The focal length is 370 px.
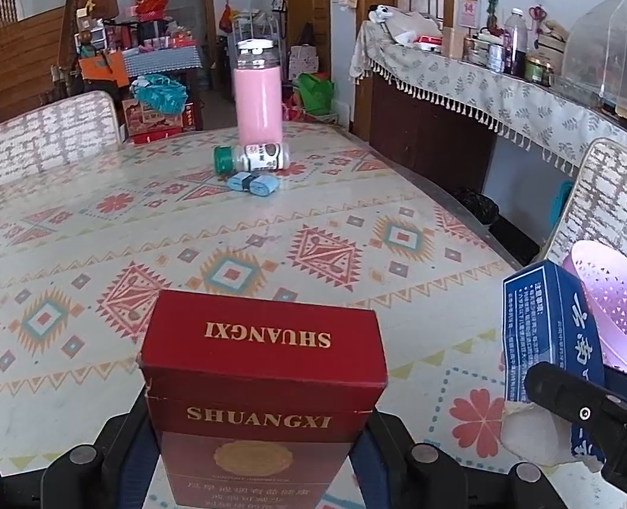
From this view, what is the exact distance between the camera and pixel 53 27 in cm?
273.5

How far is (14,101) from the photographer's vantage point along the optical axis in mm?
2402

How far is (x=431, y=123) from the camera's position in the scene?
144.3 cm

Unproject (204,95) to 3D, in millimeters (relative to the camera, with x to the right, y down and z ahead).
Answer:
(-1254, -1975, 4037)

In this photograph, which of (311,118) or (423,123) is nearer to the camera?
(423,123)

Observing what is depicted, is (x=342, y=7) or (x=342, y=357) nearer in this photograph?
(x=342, y=357)

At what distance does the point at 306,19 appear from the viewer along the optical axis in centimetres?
333.1

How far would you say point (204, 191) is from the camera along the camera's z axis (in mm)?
464

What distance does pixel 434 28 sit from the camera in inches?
57.37

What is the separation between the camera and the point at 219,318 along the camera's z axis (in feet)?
0.260

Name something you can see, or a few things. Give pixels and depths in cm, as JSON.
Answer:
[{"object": "red box", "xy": [262, 398], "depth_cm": 7.6}]

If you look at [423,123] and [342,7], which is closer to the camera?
[423,123]

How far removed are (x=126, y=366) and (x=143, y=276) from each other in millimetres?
108

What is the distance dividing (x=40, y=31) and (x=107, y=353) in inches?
179.31

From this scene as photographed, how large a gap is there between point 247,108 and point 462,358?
1.425 ft

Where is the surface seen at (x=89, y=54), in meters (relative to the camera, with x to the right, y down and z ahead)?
(-1.527, -1.513, 2.004)

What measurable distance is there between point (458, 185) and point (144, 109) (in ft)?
6.733

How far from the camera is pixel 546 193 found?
1469 millimetres
